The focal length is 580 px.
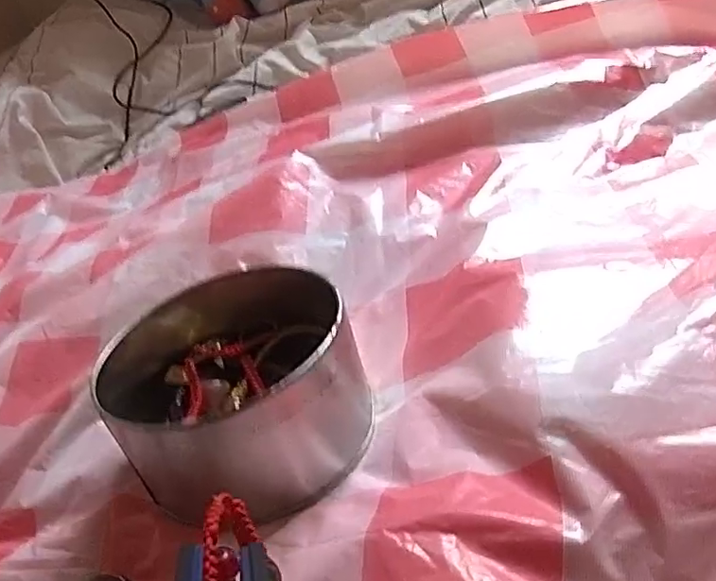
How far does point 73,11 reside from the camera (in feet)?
2.480

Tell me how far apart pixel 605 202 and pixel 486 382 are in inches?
5.21

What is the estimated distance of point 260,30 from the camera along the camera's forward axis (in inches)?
29.29

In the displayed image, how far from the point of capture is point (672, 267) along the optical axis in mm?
208

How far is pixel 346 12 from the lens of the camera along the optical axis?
0.740m

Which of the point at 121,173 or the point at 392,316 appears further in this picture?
the point at 121,173

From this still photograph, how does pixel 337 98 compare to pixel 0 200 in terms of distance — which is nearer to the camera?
pixel 337 98

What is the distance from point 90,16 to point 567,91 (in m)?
0.712

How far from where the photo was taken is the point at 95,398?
0.191 meters

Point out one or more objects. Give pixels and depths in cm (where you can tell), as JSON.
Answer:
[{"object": "white bed sheet", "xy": [312, 30], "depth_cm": 68.9}, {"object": "black cable", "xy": [132, 62]}, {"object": "red cord bracelet", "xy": [216, 521]}]

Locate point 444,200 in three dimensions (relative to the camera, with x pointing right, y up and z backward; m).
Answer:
(0.047, 0.049, -0.307)

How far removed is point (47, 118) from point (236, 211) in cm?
50.2

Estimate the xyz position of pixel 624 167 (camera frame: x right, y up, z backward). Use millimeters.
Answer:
(147, 72, -290)

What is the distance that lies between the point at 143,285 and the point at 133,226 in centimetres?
11.9

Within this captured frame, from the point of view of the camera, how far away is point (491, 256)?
25.4cm

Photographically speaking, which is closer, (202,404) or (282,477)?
(282,477)

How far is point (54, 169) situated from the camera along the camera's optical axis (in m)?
0.666

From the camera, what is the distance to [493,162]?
1.066 ft
